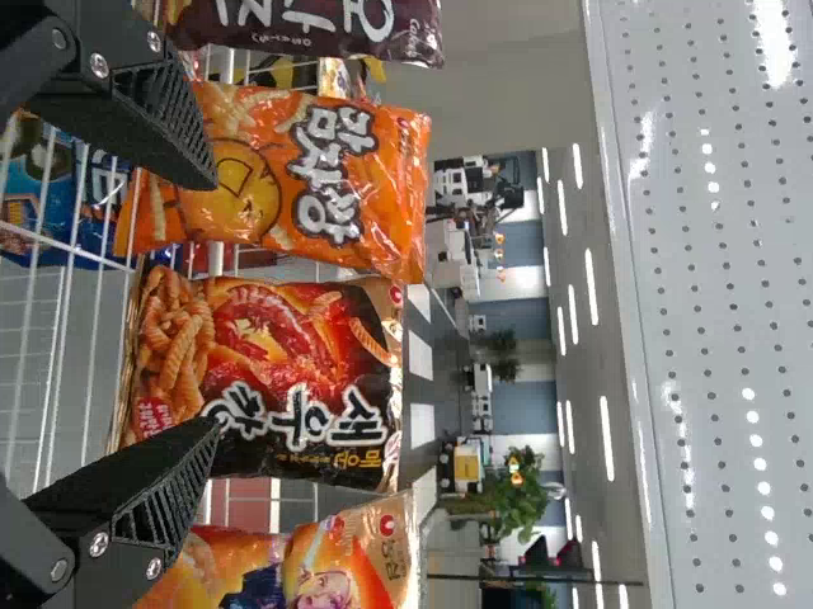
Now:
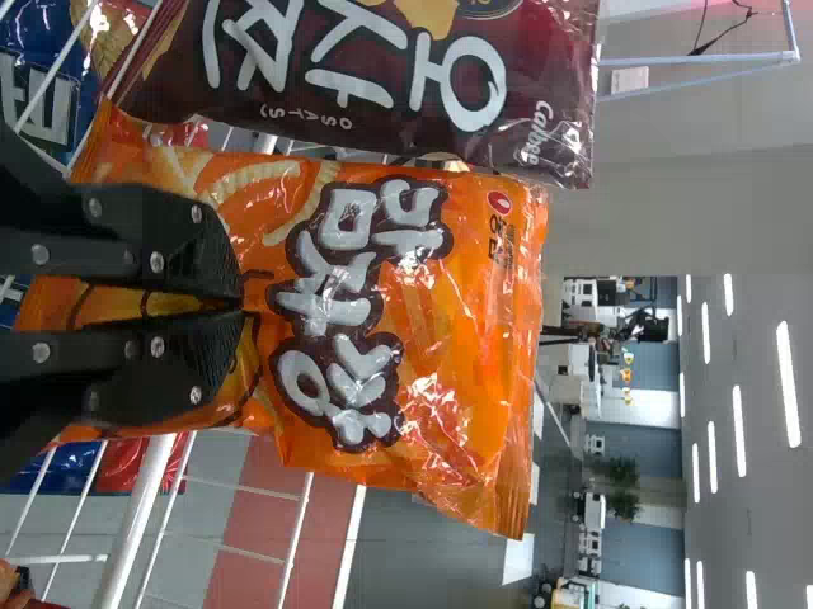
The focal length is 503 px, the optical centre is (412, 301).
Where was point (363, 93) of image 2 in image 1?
[318, 23]
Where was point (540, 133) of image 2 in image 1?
[414, 38]
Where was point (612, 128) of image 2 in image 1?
[464, 20]
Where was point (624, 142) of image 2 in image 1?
[474, 33]
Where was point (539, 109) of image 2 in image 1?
[412, 24]
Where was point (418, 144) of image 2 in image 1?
[349, 50]
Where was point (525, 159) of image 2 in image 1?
[408, 55]
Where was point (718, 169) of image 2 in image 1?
[552, 54]
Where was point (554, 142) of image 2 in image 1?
[422, 43]
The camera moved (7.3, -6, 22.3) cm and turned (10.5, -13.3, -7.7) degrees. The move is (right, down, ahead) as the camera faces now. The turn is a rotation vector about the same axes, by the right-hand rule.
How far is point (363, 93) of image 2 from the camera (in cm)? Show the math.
Same point in image 1: (318, 23)
Lens distortion: small
Corrected for the turn = (318, 23) rotated by (-10.5, 13.3, 7.7) degrees = (467, 134)
Shift in x = 467 - 363 = 104 px
Pixels from centre = 467 - 412 = 55 px
Depth = (focal length · move right - pixels from centre · move ahead) / shift = (503 · 7.3 - 55 · 22.3) / 104 = (3671.9 - 1226.5) / 104 = 2445.4 / 104 = 23.5 cm
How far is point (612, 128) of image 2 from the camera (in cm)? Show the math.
Same point in image 1: (464, 20)
Lens distortion: small
Corrected for the turn = (464, 20) rotated by (-10.5, 13.3, 7.7) degrees = (609, 135)
Shift in y = 135 - 128 = 7 px, too small to triangulate
Depth ≈ 157.1 cm
